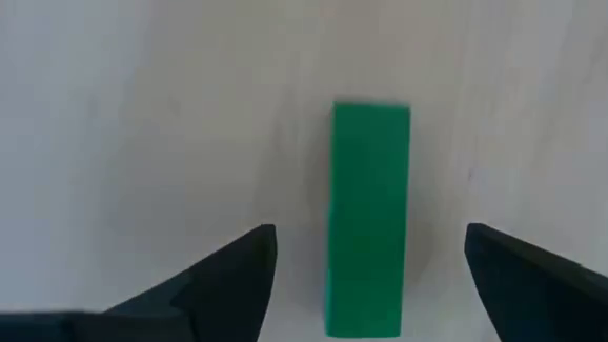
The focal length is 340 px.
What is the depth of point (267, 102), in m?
0.119
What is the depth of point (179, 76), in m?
0.116
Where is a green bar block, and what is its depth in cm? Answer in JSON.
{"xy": [367, 220], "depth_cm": 11.2}
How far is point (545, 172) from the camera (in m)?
0.131
